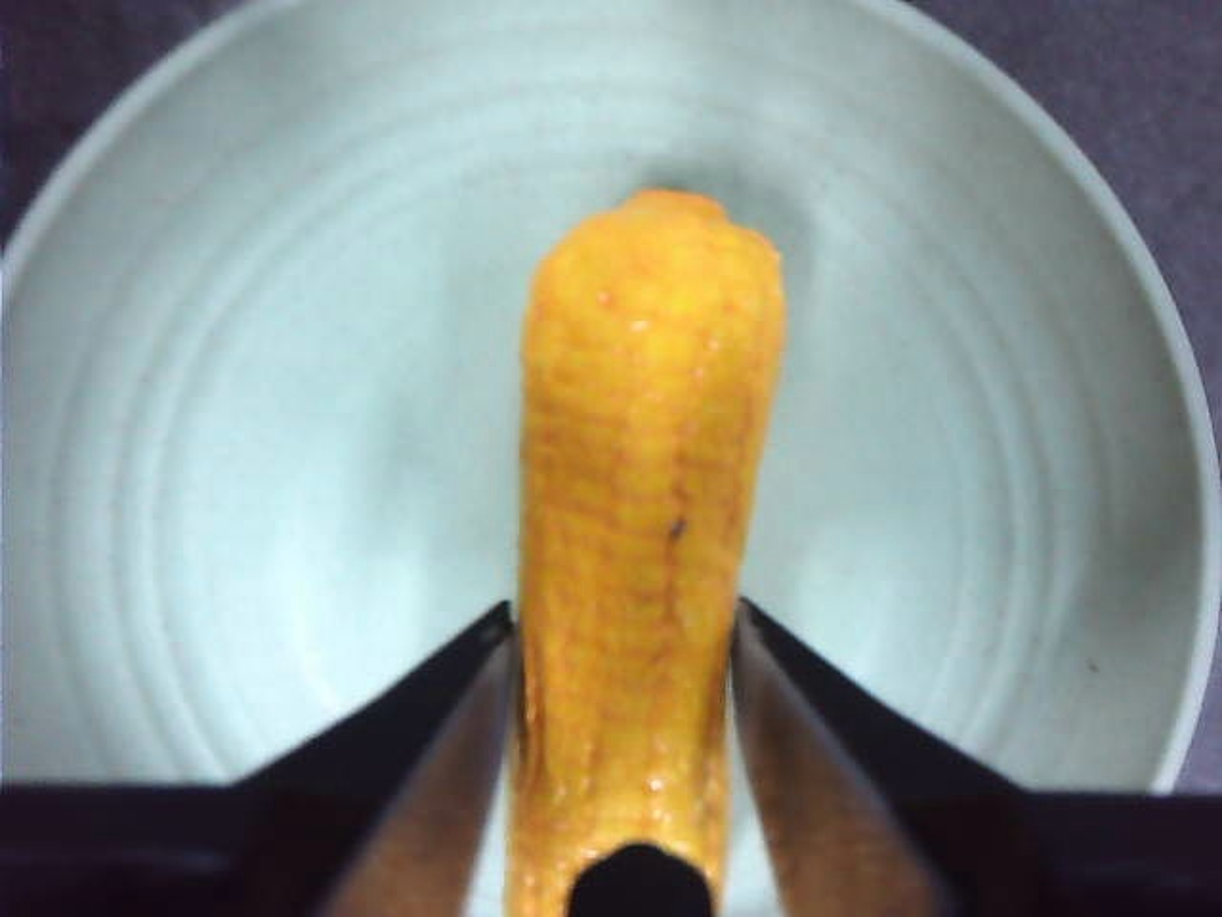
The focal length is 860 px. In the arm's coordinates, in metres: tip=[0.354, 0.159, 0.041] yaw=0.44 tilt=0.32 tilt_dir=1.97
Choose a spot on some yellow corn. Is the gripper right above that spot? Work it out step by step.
Yellow corn: pixel (655, 319)
Going straight down, the gripper lands at: (625, 622)
Error right in the image ≈ 0.003 m
Error up in the image ≈ 0.044 m
Image right, in the arm's axes = (cos(yaw), sin(yaw)) = (cos(0.44), sin(0.44)) = (0.905, 0.426)
Image up, in the arm's axes = (-sin(yaw), cos(yaw)) = (-0.426, 0.905)
Move = error right × image right + error up × image up = 0.003 × (0.905, 0.426) + 0.044 × (-0.426, 0.905) = (-0.016, 0.041) m
Target = tip + move = (0.354, 0.159) + (-0.016, 0.041) = (0.338, 0.200) m
Length of the move = √((-0.016)² + 0.041²) = 0.044 m
Lined up (within 0.02 m)? 0.044 ≥ 0.02, so no
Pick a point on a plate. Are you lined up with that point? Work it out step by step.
Plate: pixel (270, 276)
Going straight down, the gripper lands at: (625, 622)
Error right in the image ≈ -0.060 m
Error up in the image ≈ 0.054 m
Image right, in the arm's axes = (cos(yaw), sin(yaw)) = (cos(0.44), sin(0.44)) = (0.905, 0.426)
Image up, in the arm's axes = (-sin(yaw), cos(yaw)) = (-0.426, 0.905)
Move = error right × image right + error up × image up = -0.060 × (0.905, 0.426) + 0.054 × (-0.426, 0.905) = (-0.077, 0.023) m
Target = tip + move = (0.354, 0.159) + (-0.077, 0.023) = (0.277, 0.182) m
Length of the move = √((-0.077)² + 0.023²) = 0.080 m
Lined up (within 0.02 m)? 0.080 ≥ 0.02, so no
